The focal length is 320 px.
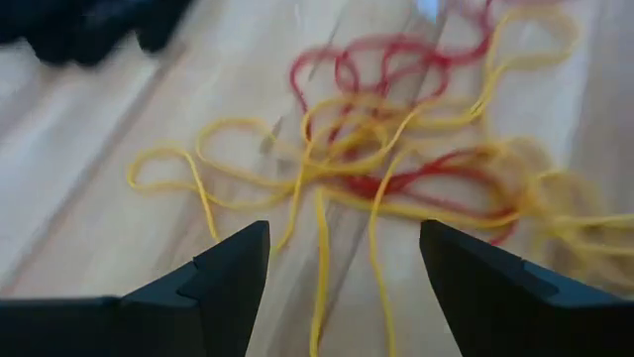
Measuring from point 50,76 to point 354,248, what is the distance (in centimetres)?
21.8

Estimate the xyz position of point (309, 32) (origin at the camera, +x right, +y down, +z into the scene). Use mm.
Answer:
(-6, -86, 185)

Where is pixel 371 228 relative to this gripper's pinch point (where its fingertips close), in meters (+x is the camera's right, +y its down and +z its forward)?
(0.012, 0.001, 0.026)

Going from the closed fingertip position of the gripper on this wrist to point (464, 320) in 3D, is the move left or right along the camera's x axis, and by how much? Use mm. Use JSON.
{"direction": "right", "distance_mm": 27}

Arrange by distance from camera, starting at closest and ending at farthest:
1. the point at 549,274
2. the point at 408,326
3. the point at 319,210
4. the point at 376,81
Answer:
1. the point at 549,274
2. the point at 408,326
3. the point at 319,210
4. the point at 376,81

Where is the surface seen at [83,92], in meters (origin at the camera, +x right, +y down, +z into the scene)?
(-0.142, -0.053, 0.192)

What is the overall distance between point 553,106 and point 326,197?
113 millimetres

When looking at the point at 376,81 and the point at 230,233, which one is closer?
the point at 230,233

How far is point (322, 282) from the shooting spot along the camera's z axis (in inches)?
5.14

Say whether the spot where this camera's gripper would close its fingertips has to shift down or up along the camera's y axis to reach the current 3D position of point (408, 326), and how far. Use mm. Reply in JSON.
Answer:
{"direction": "down", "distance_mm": 36}

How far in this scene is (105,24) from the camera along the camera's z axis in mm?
193

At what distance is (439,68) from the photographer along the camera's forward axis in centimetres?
16.3

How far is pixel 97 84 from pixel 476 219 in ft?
0.725

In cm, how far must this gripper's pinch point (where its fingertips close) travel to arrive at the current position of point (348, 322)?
3.8

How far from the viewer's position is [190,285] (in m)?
0.062

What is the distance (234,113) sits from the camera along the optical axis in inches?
6.69

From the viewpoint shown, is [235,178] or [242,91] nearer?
[235,178]

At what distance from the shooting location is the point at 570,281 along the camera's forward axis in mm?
65

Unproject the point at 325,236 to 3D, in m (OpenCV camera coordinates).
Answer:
(0.003, 0.024, 0.138)

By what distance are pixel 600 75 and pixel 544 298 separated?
147mm

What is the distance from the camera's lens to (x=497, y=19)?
6.71 inches

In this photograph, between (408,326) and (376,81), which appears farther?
(376,81)

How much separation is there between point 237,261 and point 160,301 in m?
0.021

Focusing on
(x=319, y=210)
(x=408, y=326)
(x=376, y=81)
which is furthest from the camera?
(x=376, y=81)

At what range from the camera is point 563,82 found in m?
0.151

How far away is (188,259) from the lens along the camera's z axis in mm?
142

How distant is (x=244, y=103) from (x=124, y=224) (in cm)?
8.4
